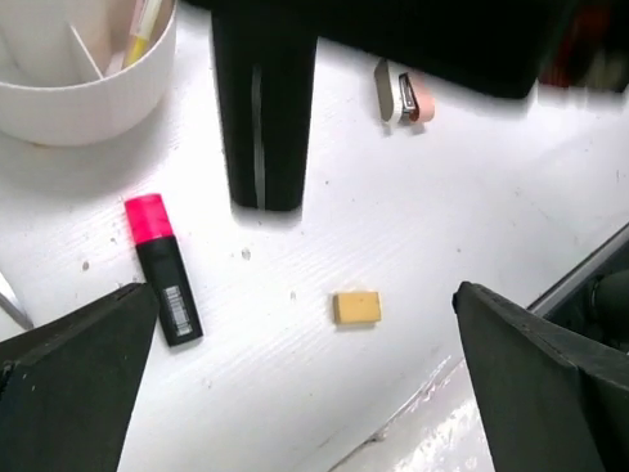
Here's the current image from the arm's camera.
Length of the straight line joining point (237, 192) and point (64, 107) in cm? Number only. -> 17.0
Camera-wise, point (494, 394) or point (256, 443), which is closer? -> point (494, 394)
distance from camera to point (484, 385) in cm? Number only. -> 12.6
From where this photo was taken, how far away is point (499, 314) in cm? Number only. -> 11.5
